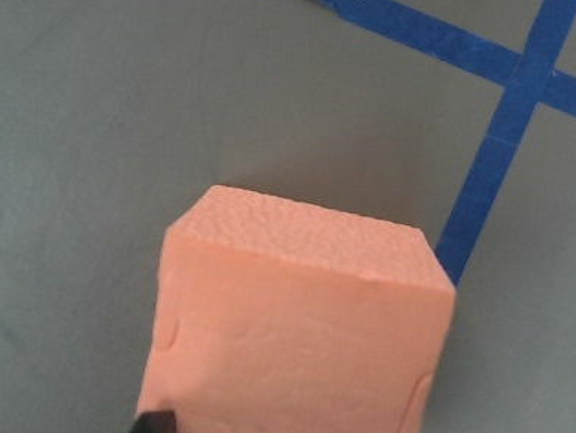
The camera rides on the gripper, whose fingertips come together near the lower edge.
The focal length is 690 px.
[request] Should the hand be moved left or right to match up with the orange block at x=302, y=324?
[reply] Left, that's it.
